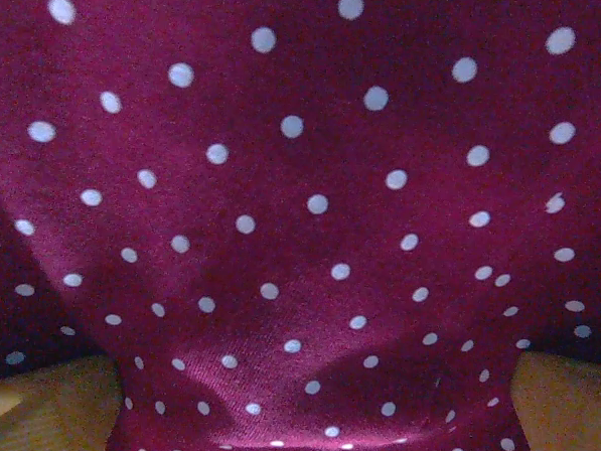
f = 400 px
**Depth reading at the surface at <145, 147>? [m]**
0.068

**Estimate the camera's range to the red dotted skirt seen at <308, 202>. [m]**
0.071

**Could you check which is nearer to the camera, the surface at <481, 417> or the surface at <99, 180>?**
surface at <99, 180>

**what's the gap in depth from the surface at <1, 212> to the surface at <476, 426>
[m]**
0.023

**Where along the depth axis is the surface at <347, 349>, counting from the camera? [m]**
0.084

